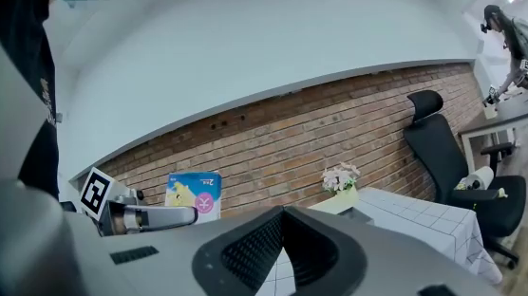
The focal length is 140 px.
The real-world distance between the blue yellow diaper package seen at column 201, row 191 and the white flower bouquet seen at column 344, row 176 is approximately 61.8 cm.
